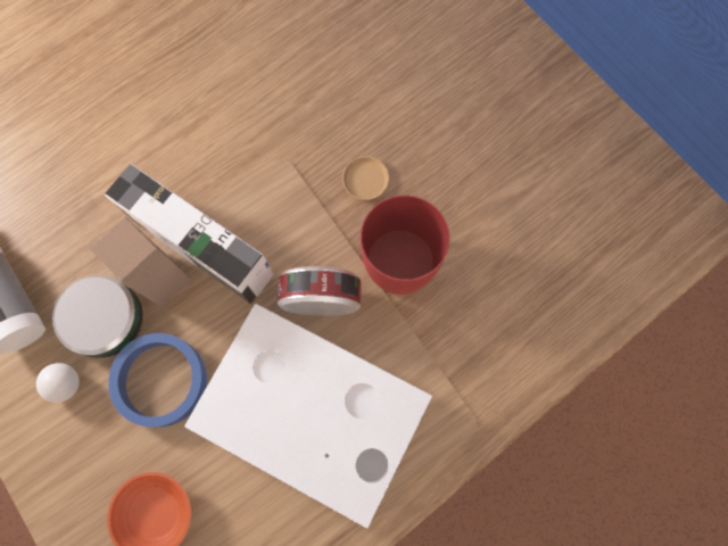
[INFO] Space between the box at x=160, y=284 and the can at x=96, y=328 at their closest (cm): 0.9 centimetres
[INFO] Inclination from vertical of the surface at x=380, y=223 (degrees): 5°
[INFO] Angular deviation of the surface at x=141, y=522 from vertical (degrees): 90°
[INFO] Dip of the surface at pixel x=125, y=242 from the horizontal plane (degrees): 0°
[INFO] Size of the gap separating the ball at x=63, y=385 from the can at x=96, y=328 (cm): 1.5 centimetres
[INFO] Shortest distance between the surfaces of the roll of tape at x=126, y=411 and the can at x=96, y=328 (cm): 0.4 centimetres
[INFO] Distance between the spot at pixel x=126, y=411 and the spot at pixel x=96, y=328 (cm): 9.1 centimetres
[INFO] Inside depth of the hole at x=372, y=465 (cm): 2.9 centimetres
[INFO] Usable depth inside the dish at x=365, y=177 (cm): 0.6 centimetres
